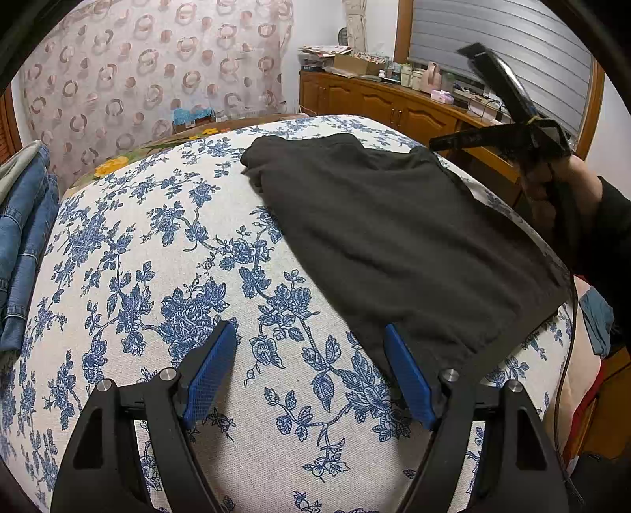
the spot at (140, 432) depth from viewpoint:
75 mm
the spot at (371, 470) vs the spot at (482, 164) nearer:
The spot at (371, 470)
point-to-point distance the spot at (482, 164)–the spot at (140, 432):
1426 mm
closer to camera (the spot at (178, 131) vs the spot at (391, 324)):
The spot at (391, 324)
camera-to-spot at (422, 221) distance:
160 mm
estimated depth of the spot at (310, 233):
152 mm
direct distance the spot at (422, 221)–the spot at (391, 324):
93 mm
